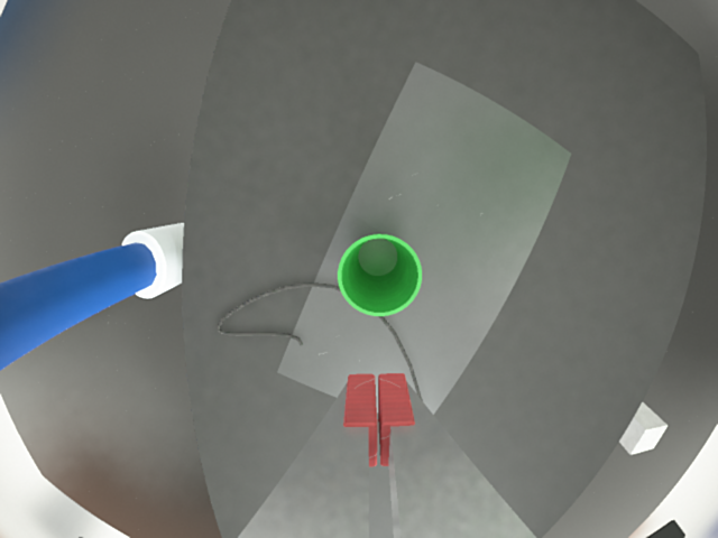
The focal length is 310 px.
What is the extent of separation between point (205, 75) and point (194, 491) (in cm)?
267.9

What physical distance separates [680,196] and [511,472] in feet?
1.81

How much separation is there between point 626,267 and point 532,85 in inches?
11.15

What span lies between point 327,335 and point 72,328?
86.11 inches

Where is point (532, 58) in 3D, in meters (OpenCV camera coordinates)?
(0.213, -0.259, 0.277)

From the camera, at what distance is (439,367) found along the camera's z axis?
368mm

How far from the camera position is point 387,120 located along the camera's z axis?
12.08 inches

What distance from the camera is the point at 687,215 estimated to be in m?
0.30

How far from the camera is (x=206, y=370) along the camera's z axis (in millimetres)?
387

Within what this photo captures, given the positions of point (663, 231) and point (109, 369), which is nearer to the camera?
point (663, 231)

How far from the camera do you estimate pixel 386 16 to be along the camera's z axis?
276mm

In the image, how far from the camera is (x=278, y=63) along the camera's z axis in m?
0.29

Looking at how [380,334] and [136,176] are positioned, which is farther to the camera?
[136,176]

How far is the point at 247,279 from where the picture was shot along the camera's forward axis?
1.160 ft

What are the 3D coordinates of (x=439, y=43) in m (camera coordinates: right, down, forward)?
(0.092, -0.260, 0.282)

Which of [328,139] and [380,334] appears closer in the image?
[328,139]

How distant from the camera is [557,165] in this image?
306 mm
